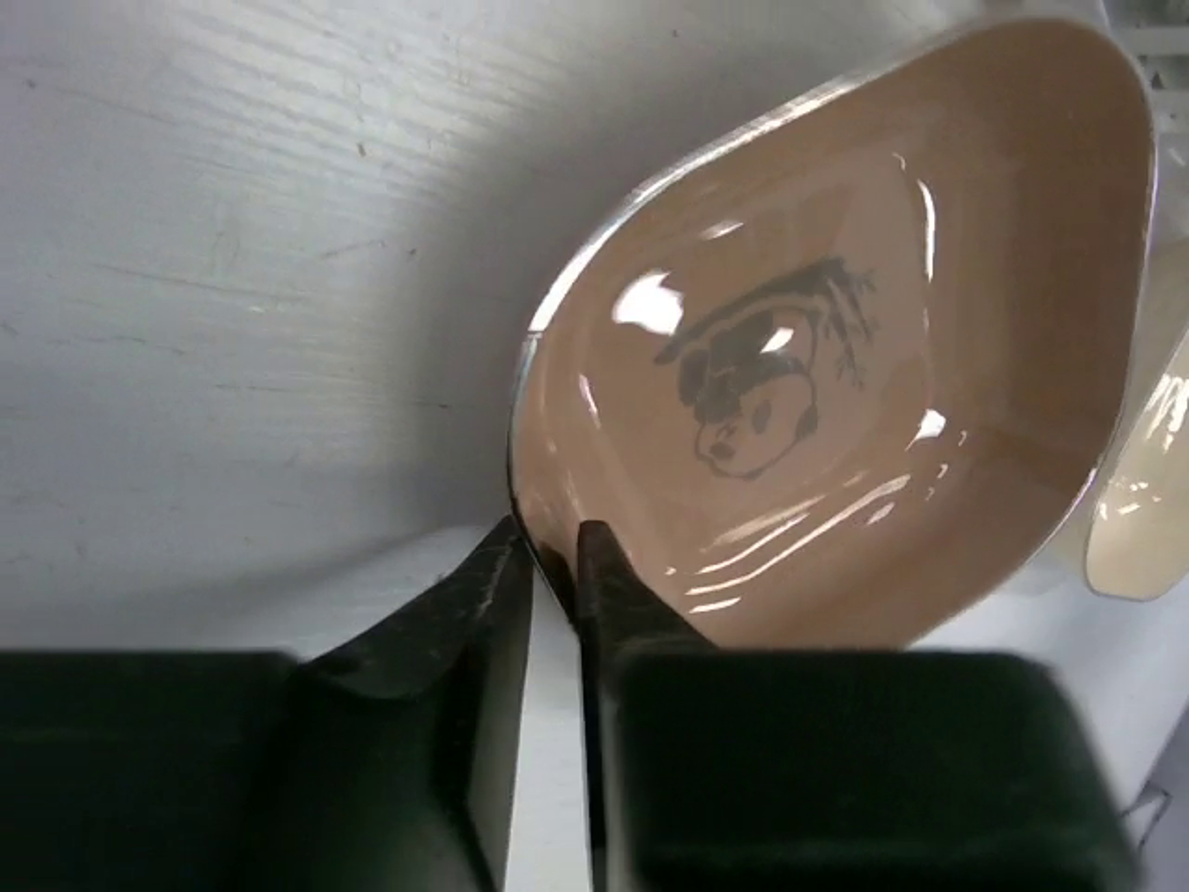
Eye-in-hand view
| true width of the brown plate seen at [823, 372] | 15.3 cm |
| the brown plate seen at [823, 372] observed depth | 18.1 cm |
